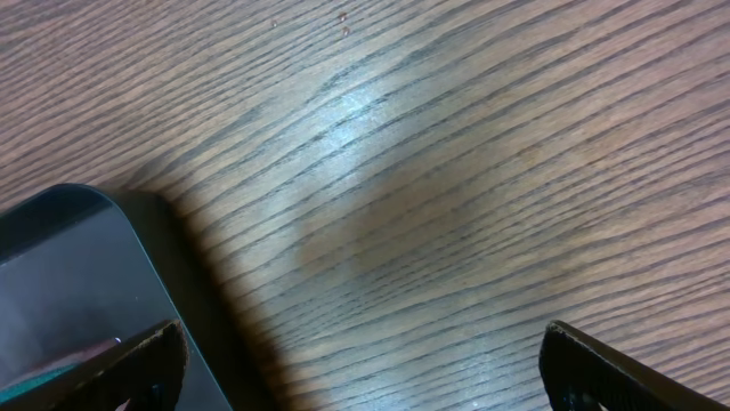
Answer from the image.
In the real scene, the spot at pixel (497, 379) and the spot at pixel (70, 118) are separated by 255 mm, point to point.
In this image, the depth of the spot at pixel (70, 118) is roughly 184 mm.
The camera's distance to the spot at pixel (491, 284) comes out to 184 mm.
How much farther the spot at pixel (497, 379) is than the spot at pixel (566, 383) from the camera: 108 mm.
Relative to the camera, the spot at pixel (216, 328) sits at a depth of 177 mm.
